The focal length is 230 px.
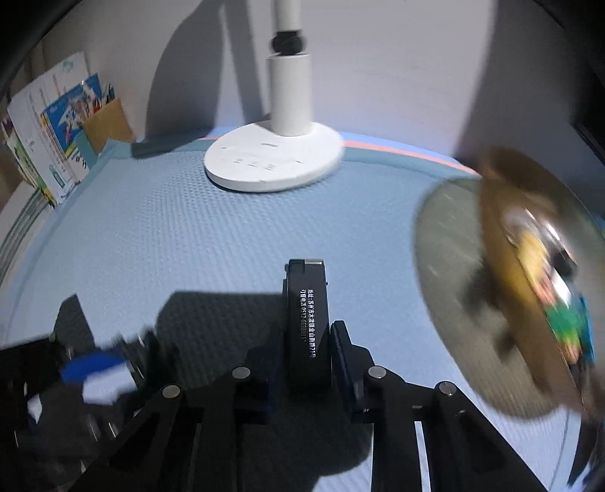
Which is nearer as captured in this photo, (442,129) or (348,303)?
(348,303)

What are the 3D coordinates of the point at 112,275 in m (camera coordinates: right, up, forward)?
(-0.178, -0.007, 0.162)

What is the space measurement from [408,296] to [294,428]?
0.364 feet

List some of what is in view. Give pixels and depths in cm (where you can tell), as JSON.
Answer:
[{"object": "slim black lighter", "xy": [307, 303], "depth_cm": 13.4}, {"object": "round grey disc", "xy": [450, 265], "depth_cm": 15.9}, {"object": "brown holder", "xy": [109, 126]}, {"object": "bowl", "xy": [506, 272]}]

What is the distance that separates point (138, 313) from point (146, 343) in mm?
42

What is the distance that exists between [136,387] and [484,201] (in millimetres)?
236

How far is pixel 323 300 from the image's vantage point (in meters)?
0.14

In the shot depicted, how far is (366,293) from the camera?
0.15 meters

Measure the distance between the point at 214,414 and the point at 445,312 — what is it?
0.15m

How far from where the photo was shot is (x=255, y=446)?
10.0 cm

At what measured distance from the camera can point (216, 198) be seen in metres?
0.21

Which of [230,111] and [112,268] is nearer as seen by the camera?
[112,268]

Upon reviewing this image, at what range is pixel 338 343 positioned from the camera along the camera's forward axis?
0.335 feet

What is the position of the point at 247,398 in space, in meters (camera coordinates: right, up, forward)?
(-0.020, -0.045, 0.070)

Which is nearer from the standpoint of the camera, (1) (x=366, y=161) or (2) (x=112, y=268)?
(2) (x=112, y=268)

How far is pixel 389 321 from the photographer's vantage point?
139 millimetres

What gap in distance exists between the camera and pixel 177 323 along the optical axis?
5.53 inches

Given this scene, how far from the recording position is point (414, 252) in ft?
0.55
